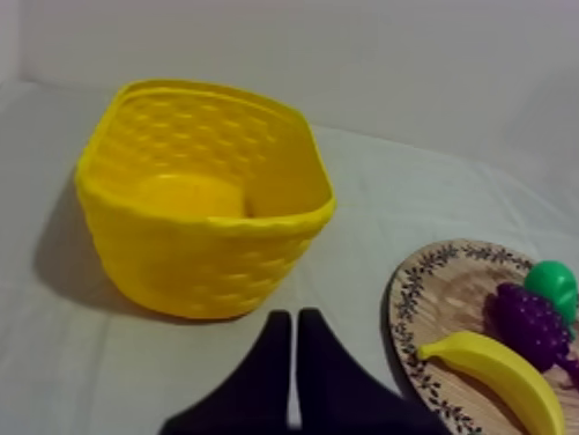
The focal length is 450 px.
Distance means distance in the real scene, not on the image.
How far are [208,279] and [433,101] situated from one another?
1.819 ft

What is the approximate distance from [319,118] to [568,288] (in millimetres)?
458

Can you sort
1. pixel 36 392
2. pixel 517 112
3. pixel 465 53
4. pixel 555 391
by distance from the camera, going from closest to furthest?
pixel 36 392
pixel 555 391
pixel 465 53
pixel 517 112

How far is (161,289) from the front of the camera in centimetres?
31.5

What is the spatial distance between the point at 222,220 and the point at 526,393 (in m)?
0.289

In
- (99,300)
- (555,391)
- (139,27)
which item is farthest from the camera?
(139,27)

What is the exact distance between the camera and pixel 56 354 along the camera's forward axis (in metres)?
0.287

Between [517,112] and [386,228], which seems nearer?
[386,228]

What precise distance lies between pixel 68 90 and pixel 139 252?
1.539 ft

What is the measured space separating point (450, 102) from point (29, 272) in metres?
0.669

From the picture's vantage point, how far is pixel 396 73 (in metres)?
0.677

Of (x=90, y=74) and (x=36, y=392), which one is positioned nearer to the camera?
(x=36, y=392)

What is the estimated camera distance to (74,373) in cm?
28.0

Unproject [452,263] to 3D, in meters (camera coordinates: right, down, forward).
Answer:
(0.187, 0.052, 0.489)

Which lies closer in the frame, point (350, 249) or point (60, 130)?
point (350, 249)

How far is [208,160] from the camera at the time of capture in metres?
0.498

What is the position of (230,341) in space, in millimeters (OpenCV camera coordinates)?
(-47, 98, 343)

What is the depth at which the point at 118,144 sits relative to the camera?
401 mm

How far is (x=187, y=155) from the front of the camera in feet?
1.608

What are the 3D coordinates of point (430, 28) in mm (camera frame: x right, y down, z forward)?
(222, -297, 634)

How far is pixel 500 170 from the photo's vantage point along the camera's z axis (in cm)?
77.8

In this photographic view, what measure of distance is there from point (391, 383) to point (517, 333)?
14.0cm

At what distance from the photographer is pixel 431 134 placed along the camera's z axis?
2.450ft
